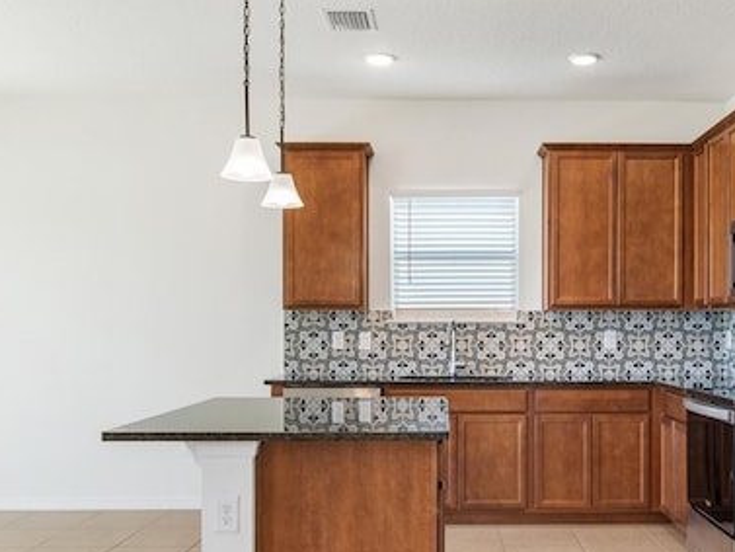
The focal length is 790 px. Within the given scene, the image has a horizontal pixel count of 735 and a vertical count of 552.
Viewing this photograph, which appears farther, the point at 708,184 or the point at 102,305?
the point at 102,305

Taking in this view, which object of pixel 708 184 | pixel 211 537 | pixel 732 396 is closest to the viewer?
pixel 211 537

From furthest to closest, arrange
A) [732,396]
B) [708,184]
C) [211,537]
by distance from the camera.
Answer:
1. [708,184]
2. [732,396]
3. [211,537]

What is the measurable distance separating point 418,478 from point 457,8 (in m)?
2.37

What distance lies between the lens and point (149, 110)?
571 cm

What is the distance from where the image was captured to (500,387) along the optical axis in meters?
4.89

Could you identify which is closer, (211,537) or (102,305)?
(211,537)

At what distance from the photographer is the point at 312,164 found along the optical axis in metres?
5.24

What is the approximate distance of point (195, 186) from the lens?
5.65 metres

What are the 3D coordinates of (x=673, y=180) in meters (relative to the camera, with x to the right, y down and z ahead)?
(1.99, -0.63, 5.03)

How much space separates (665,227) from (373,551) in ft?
10.9

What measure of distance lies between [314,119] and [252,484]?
3486 mm

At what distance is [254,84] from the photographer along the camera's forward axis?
17.3 feet

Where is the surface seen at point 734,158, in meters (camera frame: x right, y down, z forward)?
(2.07, -0.67, 4.33)

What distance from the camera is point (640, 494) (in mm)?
4735

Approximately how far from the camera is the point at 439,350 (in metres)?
5.46

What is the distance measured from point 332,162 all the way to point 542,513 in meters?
2.61

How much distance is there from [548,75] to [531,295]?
1.49 metres

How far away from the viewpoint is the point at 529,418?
4.85 metres

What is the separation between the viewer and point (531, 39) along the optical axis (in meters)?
4.27

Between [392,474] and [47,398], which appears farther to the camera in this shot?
[47,398]

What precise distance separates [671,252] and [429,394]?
5.98 ft

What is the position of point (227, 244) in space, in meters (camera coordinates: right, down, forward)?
(-0.95, -0.21, 5.60)
